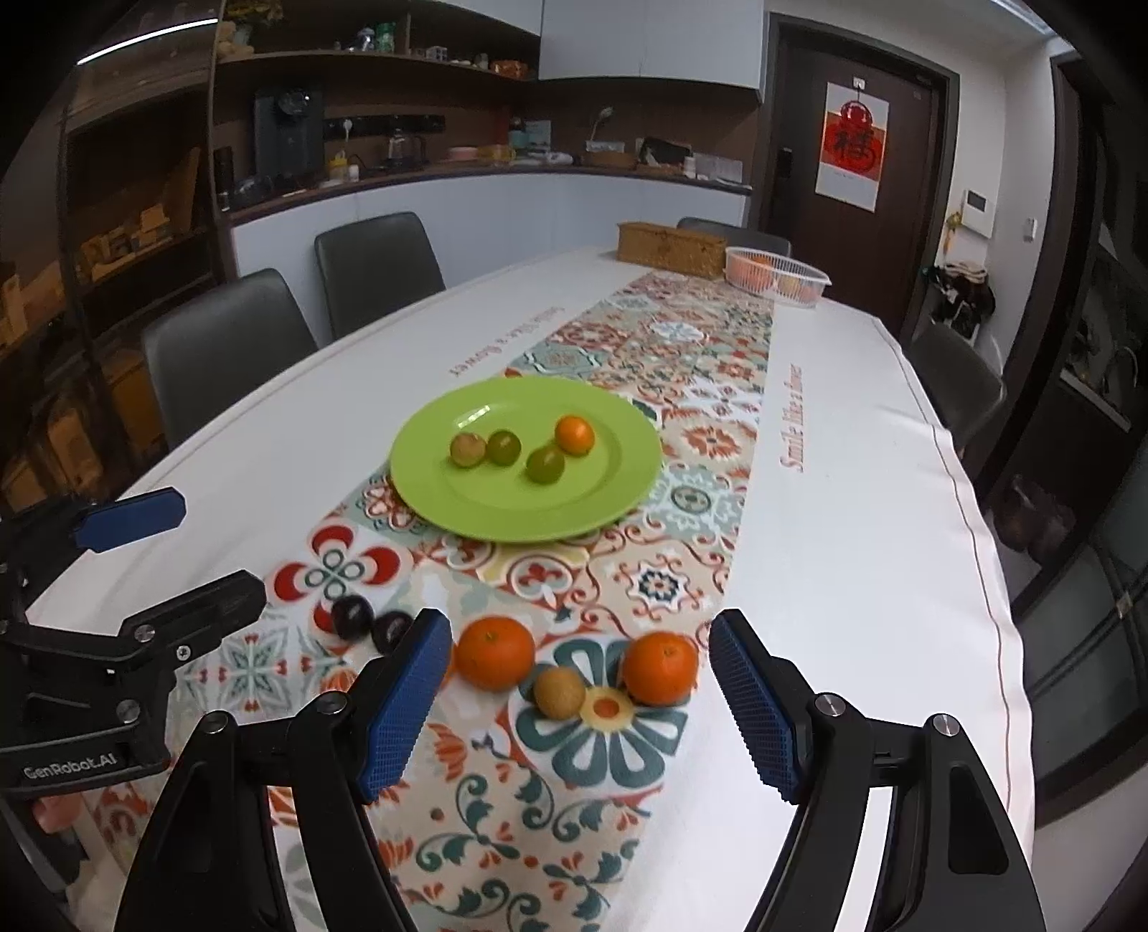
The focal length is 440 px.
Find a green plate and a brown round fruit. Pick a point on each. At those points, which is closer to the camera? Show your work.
Green plate: at (484, 502), depth ≈ 31.7 cm
Brown round fruit: at (560, 690), depth ≈ 19.9 cm
Comparison: 19.9 < 31.7
Closer to the camera: brown round fruit
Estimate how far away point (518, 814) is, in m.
0.167
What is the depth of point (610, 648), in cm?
24.1
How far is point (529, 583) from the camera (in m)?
0.272
